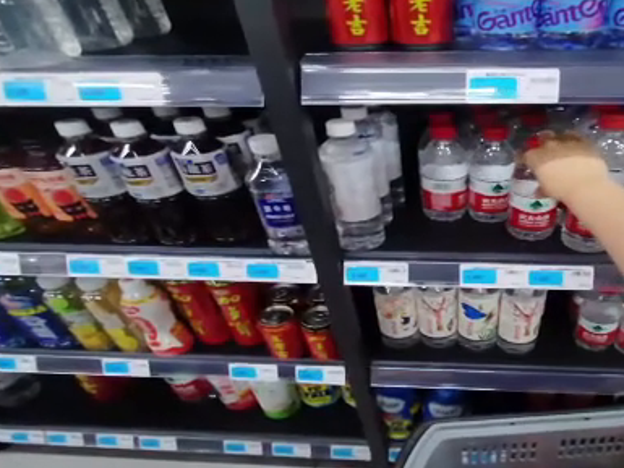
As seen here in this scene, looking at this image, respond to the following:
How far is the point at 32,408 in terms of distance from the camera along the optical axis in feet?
4.708

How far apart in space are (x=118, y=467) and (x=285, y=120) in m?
1.230

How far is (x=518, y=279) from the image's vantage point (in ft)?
1.901

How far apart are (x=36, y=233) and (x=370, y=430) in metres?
0.686

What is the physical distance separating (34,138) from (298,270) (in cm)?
36.9

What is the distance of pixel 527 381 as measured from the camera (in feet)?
2.856

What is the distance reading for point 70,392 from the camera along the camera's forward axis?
1.444 m

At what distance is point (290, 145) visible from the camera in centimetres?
51.2

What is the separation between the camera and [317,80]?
1.555ft

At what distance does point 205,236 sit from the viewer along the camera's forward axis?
2.323 ft

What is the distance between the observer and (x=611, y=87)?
1.602ft

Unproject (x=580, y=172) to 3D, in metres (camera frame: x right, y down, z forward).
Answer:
(0.235, -0.072, 0.415)

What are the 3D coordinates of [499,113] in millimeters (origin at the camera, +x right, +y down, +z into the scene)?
(258, -223, 674)

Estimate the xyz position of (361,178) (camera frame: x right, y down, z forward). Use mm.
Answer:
(58, -83, 582)

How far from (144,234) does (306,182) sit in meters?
0.286

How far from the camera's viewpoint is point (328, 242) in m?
0.600

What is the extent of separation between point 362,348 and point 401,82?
0.519 meters

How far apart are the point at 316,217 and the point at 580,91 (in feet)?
1.107
